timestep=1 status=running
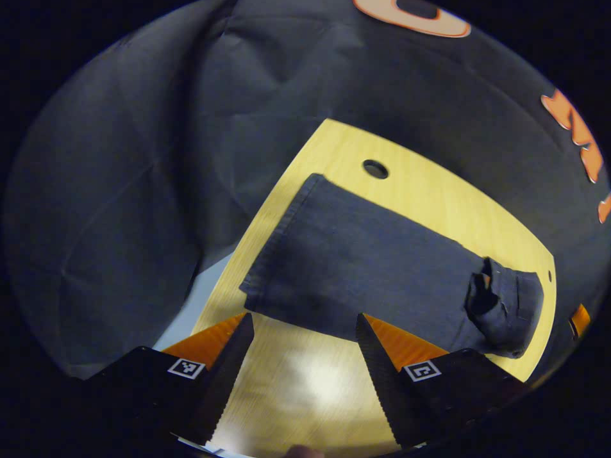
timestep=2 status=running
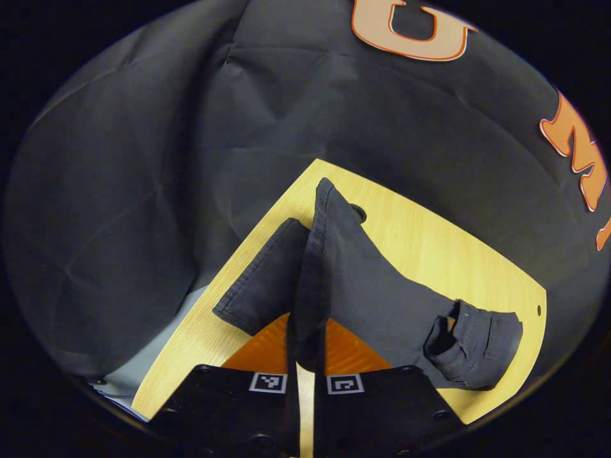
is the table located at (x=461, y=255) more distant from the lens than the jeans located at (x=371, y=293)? Yes
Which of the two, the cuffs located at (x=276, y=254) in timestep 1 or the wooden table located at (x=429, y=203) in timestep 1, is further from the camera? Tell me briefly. The wooden table.
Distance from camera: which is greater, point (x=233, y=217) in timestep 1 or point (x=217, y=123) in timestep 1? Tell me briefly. Looks like point (x=233, y=217) in timestep 1.
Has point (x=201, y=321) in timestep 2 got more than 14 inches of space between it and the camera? No
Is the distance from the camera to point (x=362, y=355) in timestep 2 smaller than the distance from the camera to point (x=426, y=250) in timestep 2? Yes
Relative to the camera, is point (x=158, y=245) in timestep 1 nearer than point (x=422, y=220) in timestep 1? No
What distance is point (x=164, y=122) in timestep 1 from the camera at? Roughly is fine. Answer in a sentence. I'd say 12 inches.
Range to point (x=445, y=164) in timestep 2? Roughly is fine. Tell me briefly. Close to 15 inches.
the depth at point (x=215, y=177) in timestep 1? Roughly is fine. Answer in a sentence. That's 24 inches.
